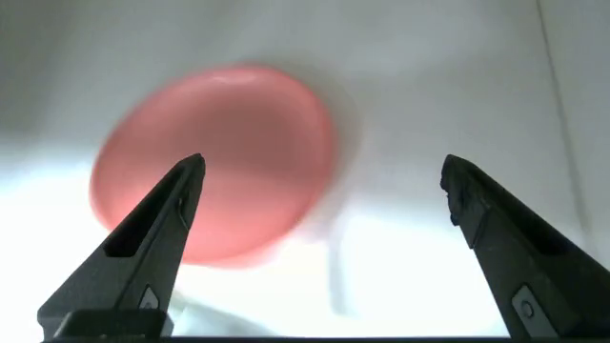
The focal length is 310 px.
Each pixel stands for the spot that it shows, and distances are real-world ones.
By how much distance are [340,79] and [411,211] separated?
0.343 ft

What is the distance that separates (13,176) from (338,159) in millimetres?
235

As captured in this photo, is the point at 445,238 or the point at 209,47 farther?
the point at 209,47

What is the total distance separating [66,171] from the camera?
0.21 meters

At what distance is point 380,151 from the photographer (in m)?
0.18

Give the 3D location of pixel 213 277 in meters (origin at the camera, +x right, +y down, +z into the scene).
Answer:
(-0.050, 0.057, 0.169)

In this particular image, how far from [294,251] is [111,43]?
0.25 metres

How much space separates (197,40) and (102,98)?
0.09m

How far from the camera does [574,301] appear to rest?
65 millimetres

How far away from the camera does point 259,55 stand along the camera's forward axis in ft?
0.78

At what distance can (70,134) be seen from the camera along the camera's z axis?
228 millimetres

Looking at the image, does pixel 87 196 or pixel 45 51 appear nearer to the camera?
pixel 87 196

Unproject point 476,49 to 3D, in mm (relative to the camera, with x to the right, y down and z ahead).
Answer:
(116, -85, 208)

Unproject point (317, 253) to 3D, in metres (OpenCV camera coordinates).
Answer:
(0.006, 0.042, 0.163)

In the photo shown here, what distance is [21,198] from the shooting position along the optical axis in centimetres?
20.9

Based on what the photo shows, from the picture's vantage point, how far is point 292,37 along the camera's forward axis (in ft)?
0.79

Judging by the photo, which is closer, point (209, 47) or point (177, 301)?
point (177, 301)

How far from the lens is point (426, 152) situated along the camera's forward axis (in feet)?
0.59

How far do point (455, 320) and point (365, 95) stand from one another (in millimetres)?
139

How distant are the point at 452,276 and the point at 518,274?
7.4 centimetres

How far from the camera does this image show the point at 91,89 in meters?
0.25
